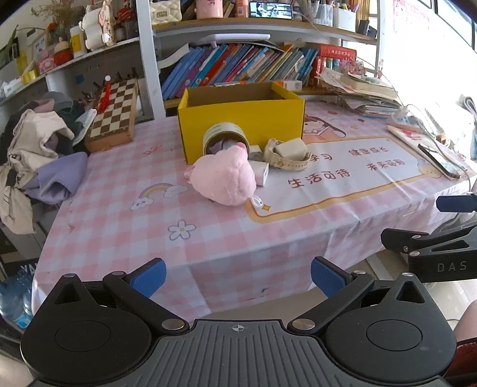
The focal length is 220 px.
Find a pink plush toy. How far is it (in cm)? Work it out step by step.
Location: (224, 178)
Opposite edges: (212, 154), (231, 205)
Size in pixels = √((231 - 212)² + (205 - 154)²) = 54 px
Real size ≈ 7.8 cm
Depth = focal length · real size / size in pixels = 220 · 7.8 / 54 = 31.8 cm
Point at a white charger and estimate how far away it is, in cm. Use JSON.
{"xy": [261, 172], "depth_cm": 35.6}
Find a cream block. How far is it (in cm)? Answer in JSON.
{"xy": [292, 148], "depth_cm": 38.6}
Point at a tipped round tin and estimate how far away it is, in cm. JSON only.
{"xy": [225, 138], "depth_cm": 37.7}
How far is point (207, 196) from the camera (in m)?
0.323
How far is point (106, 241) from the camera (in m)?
0.289
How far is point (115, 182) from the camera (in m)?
0.404
